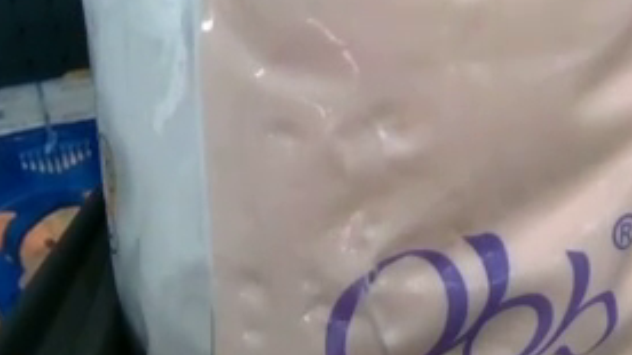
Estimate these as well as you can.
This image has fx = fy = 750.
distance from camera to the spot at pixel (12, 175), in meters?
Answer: The depth is 0.337 m.
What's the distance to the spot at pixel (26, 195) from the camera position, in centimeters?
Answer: I'd say 34.6 cm.
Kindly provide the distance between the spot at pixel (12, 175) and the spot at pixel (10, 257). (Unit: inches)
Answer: My estimate is 2.0 in.
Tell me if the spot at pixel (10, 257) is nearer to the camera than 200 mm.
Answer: nope
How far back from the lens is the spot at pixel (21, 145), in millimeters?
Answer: The camera is 330 mm from the spot at pixel (21, 145).
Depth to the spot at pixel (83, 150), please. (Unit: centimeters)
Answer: Depth: 34.3 cm.
